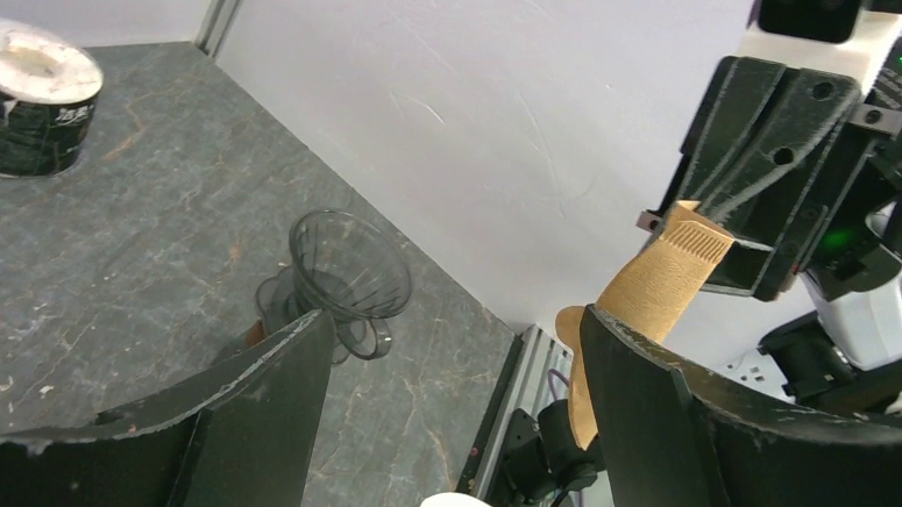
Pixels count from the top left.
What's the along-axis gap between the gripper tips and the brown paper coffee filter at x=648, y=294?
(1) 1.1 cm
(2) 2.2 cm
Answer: 2
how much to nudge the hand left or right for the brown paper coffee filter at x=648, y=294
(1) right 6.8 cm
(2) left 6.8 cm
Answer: 1
